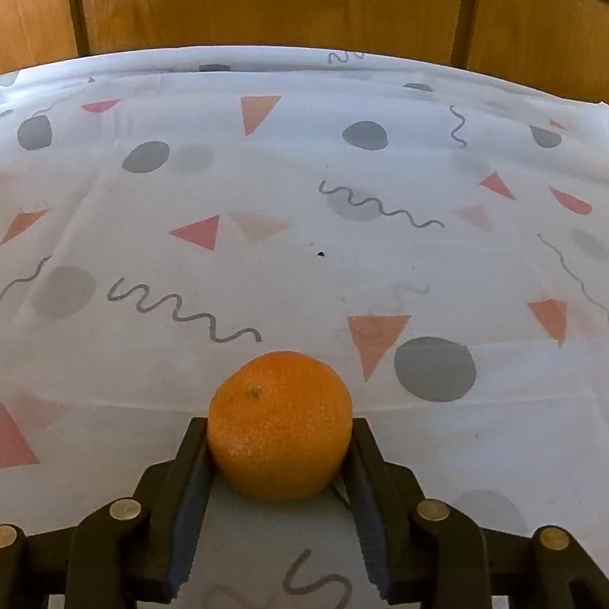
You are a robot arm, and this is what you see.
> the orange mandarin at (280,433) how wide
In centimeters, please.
3.7 cm
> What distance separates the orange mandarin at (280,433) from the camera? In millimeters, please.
96 mm
